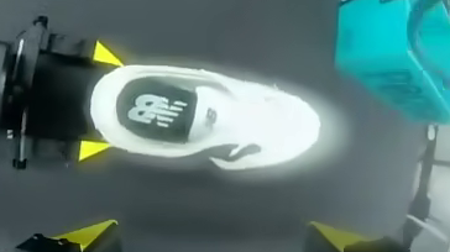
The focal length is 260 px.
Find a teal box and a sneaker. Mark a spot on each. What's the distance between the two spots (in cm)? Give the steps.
Teal box: at (386, 30), depth ≈ 32.2 cm
Sneaker: at (225, 116), depth ≈ 24.1 cm
Gap in the image plane ≈ 29.5 cm
Depth gap = 32.2 - 24.1 = 8.1 cm
Total distance = √(gap in the image plane² + depth gap²) = √(29.5² + 8.1²) = 30.6 cm
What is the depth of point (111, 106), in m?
0.19
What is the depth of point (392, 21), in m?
0.31
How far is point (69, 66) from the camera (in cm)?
25.6
